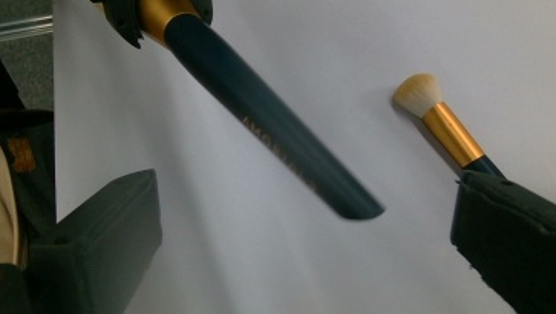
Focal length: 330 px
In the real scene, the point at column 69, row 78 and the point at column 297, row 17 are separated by 0.19 m, point to point.
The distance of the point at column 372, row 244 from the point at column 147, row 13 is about 0.17 m.
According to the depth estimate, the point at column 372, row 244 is 0.21 m from the camera.
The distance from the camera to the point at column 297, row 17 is 0.30 m.
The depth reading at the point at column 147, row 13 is 0.13 m.
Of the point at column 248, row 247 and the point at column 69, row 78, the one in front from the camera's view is the point at column 248, row 247.
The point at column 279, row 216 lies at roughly 0.21 m from the camera.
